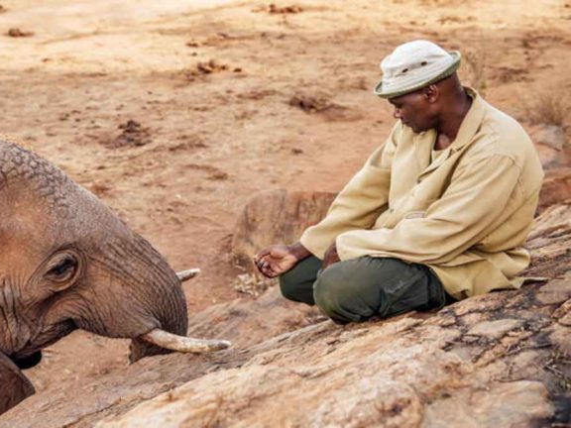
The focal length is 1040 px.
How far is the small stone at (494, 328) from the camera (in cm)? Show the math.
Edges: (466, 333), (521, 325)
Actual size ≈ 17.5 cm
Apparent size = √((521 - 466)² + (333 - 325)²) = 56 px
Depth = focal length · actual size / apparent size = 1040 · 17.5 / 56 = 325.0 cm
